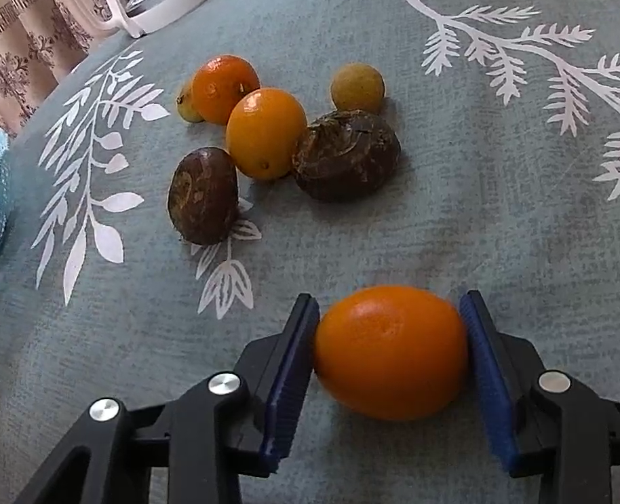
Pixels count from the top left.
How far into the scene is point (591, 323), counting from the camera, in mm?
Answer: 101
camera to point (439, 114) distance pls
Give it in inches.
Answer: 6.6
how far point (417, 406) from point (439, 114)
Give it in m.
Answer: 0.125
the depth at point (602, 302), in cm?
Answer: 10.2
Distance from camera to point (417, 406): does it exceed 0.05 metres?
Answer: yep
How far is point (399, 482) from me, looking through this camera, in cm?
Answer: 10.3
